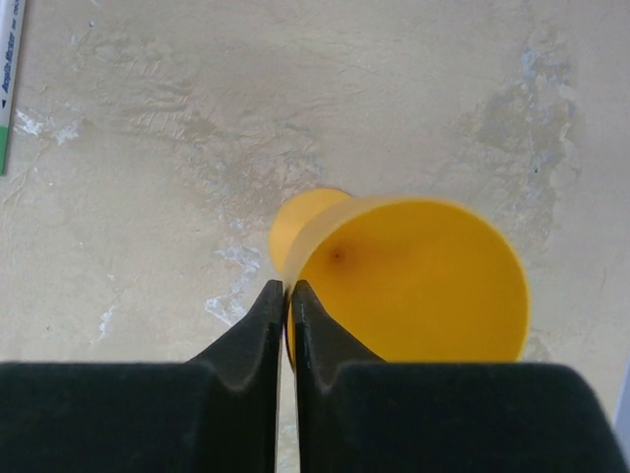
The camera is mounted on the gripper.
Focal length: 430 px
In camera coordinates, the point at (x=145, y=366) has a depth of 3.3 cm.
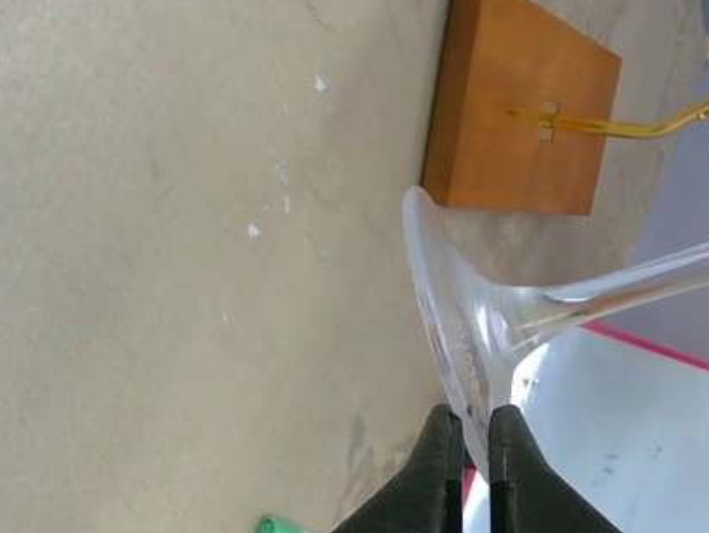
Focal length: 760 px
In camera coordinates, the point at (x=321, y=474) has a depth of 40.7 cm.
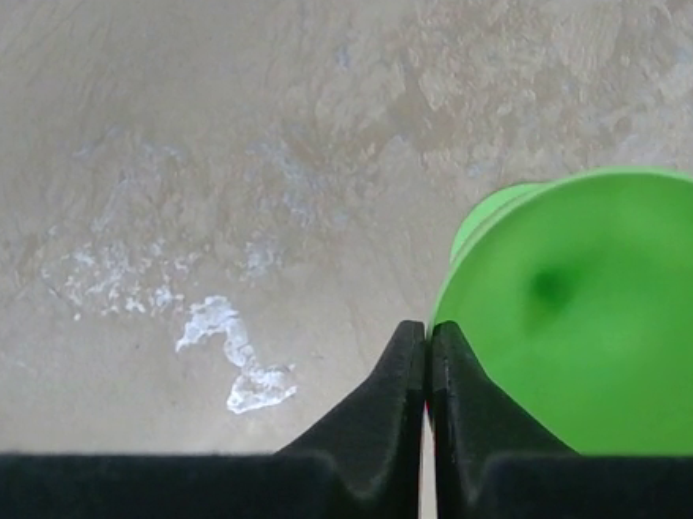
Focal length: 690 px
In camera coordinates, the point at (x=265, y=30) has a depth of 30.8 cm.
